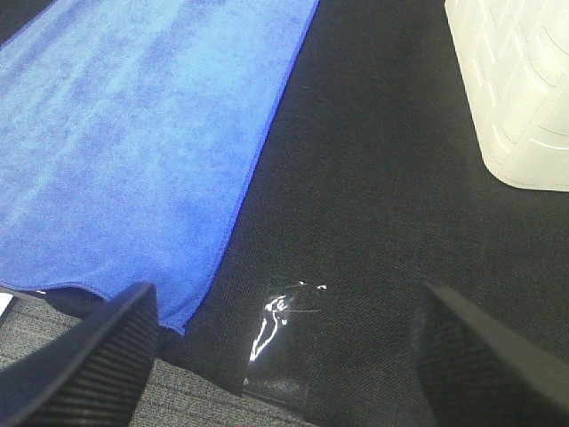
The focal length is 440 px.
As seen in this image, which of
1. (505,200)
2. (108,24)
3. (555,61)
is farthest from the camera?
(108,24)

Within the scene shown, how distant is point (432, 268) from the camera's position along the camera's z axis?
0.369 meters

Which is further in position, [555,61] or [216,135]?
[216,135]

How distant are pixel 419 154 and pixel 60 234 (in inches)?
13.16

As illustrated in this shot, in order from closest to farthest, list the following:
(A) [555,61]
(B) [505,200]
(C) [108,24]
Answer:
1. (A) [555,61]
2. (B) [505,200]
3. (C) [108,24]

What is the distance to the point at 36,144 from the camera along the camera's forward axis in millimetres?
432

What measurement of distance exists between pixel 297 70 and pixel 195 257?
0.254 m

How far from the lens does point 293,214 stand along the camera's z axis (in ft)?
1.296

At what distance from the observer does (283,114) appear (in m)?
0.465

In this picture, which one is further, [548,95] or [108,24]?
[108,24]

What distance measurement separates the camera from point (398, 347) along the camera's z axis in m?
0.332

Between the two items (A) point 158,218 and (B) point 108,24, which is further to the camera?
(B) point 108,24

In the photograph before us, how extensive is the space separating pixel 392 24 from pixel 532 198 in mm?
277

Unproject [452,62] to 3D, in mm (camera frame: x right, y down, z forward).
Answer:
(194, -157, 518)

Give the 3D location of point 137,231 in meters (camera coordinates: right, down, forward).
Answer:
(-0.125, 0.029, 0.380)

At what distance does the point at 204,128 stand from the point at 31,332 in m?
0.899

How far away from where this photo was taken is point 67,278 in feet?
1.161

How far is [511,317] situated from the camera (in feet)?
1.141

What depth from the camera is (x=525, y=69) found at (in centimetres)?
34.3

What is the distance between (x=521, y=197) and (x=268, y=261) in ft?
0.791

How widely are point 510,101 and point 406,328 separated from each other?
0.204m

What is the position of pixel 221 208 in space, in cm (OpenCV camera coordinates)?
(-5.6, 0.9, 39.5)

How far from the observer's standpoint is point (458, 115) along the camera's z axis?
47.1cm
